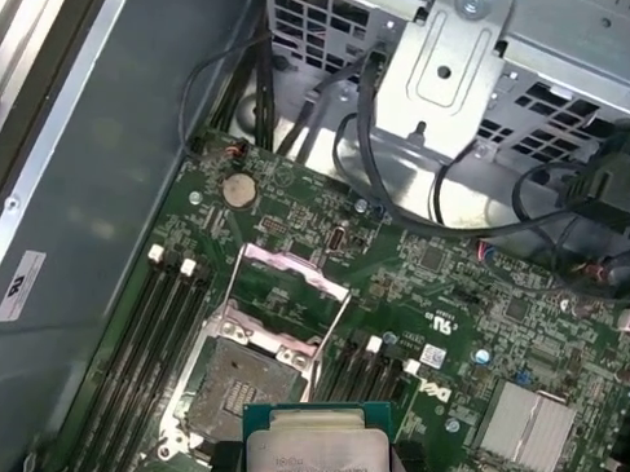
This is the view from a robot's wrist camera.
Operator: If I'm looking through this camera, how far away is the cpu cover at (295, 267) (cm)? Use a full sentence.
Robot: From the viewpoint of this photo, the cpu cover at (295, 267) is 30.8 cm away.
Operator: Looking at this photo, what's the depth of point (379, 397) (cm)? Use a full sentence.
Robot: In camera coordinates, point (379, 397) has a depth of 29.5 cm.
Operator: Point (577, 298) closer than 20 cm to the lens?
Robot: No.
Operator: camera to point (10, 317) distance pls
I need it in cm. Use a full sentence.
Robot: Point (10, 317) appears at a camera distance of 19.6 cm.
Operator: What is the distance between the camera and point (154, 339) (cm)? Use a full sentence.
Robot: The distance from the camera to point (154, 339) comes out to 29.9 cm.
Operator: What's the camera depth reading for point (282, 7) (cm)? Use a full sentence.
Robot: The distance between the lens and point (282, 7) is 27.8 cm.
